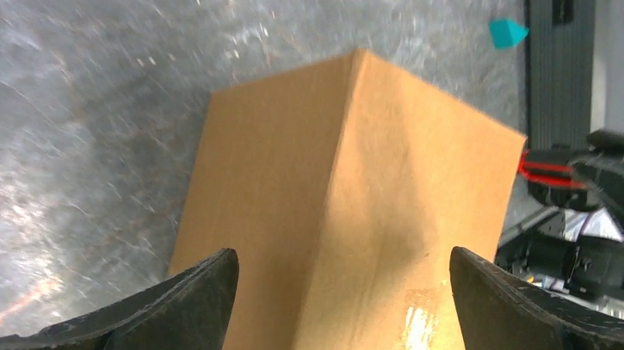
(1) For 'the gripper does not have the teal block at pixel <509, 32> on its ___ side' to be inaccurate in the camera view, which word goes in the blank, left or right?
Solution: right
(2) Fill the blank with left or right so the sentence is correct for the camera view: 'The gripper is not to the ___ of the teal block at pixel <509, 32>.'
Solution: right
